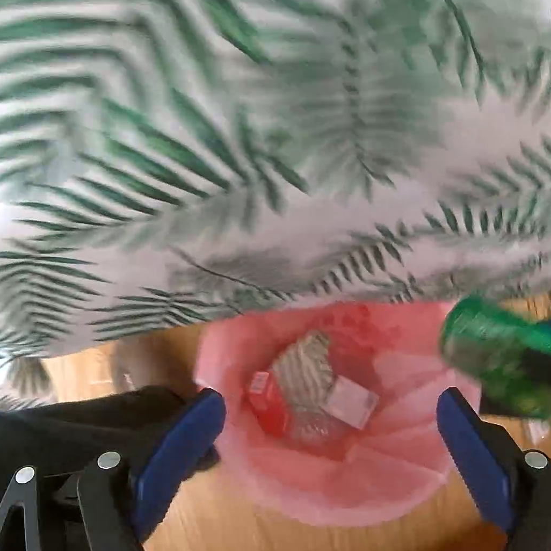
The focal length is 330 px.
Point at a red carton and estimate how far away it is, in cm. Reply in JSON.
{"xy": [268, 404], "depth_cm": 47.3}
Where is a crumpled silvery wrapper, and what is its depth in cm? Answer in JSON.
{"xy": [306, 361], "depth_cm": 52.1}
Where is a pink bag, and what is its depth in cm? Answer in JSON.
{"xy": [394, 474], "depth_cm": 35.1}
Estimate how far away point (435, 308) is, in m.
0.38
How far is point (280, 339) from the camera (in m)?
0.50
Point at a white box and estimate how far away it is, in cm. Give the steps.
Location: (352, 401)
Edge pixels: (341, 421), (360, 385)
Span in the image = √((360 − 341)² + (421 − 385)²) = 41 px
True span ≈ 6.8 cm
Distance = focal length × true span ÷ span in the image = 330 × 6.8 ÷ 41 = 54.7 cm
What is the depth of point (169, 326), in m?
0.24
